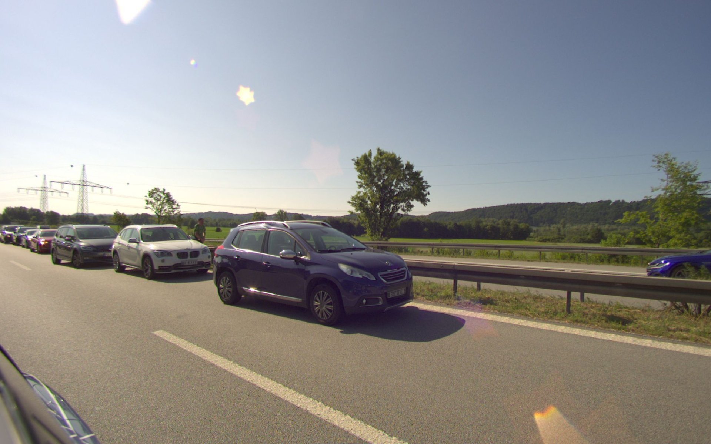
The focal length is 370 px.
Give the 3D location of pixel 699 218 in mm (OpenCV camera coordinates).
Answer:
(16145, -78, 17061)

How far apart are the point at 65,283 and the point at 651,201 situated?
80.9 feet

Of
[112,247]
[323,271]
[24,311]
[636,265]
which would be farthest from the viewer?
[636,265]

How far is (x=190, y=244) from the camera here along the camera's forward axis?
1110 centimetres

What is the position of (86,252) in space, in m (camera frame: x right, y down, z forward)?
(-9.83, 1.16, 13.77)

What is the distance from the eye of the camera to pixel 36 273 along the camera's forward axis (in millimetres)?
12684

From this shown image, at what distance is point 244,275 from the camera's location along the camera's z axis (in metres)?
6.54

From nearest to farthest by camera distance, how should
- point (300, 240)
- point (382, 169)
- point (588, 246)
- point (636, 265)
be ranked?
point (300, 240) → point (636, 265) → point (588, 246) → point (382, 169)

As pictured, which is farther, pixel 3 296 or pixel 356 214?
pixel 356 214

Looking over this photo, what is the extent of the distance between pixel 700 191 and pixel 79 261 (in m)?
27.5

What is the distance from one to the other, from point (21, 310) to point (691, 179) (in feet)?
84.5

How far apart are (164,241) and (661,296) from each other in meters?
11.5

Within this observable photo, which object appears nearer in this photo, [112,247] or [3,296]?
[3,296]

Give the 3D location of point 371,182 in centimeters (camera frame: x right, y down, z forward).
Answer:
(181, -314, 3107)

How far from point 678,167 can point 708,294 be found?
728 inches

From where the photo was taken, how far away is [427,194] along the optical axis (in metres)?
30.9

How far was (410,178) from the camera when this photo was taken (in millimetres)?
30789

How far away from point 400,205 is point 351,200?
4.09 m

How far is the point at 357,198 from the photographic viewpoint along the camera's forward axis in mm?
29613

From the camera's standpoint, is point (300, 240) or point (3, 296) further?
point (3, 296)

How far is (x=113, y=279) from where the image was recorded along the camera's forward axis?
1073 centimetres

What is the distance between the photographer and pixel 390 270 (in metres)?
5.64

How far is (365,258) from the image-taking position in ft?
18.1
